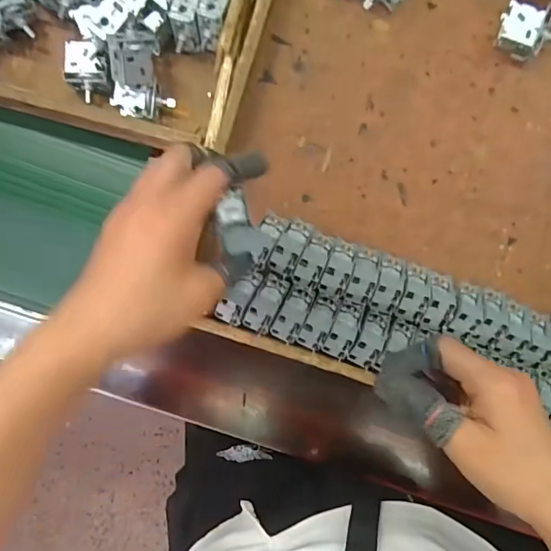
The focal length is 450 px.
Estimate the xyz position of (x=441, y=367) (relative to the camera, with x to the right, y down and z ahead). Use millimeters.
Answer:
(110, 61, 286)

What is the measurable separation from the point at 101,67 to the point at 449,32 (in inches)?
12.86

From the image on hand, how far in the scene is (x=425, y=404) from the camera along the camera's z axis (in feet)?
0.857

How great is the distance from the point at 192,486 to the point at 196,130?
36.1 cm

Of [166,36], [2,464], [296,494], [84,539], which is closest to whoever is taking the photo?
[2,464]

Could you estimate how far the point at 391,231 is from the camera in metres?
0.446

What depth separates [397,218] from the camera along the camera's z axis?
44.4cm

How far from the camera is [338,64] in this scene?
0.443 metres

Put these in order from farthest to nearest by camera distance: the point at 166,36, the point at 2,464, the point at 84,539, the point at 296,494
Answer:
1. the point at 84,539
2. the point at 166,36
3. the point at 296,494
4. the point at 2,464

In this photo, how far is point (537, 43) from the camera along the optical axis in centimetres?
40.2

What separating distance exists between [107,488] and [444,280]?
1.064 meters

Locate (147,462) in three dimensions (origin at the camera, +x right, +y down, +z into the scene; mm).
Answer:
(-325, 478, 1145)

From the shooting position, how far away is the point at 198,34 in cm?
46.1

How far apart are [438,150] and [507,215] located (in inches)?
3.63

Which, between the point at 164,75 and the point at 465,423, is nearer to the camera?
the point at 465,423

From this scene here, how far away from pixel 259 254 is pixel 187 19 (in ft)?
0.754

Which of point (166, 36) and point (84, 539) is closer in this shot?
point (166, 36)

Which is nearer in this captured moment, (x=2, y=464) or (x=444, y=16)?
(x=2, y=464)

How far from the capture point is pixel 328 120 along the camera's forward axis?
0.444 meters

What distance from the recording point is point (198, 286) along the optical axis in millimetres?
276

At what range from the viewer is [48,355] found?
258 millimetres

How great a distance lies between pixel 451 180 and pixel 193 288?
0.946ft

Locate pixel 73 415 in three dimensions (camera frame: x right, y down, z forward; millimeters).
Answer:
(-500, 352, 1148)
